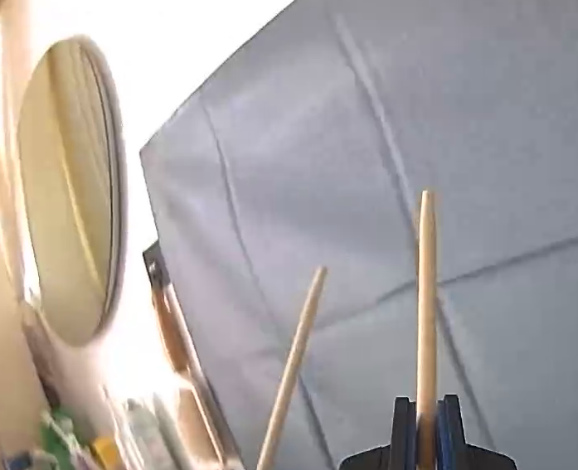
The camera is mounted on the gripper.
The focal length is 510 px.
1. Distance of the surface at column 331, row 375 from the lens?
about 480 millimeters
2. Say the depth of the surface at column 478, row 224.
about 354 millimeters
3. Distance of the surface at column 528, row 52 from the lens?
about 313 millimeters
